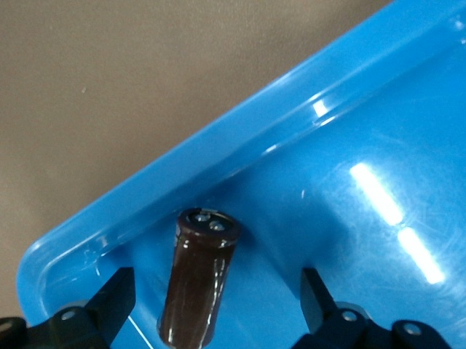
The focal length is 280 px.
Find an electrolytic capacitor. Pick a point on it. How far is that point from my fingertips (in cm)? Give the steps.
Where the fingertips would meet: pixel (217, 284), depth ≈ 16.4 cm
Electrolytic capacitor: pixel (199, 284), depth ≈ 11.9 cm
Forward = object depth − fingertip depth = 11.9 − 16.4 = -4.5 cm
Right of the fingertips ≈ -0.5 cm
Down from the fingertips ≈ -1.7 cm
Distance = √(forward² + right² + down²) = √((-4.5)² + (-0.5)² + (-1.7)²) = 4.8 cm
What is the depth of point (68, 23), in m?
0.13
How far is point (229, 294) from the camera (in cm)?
14.8
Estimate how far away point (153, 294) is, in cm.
15.5
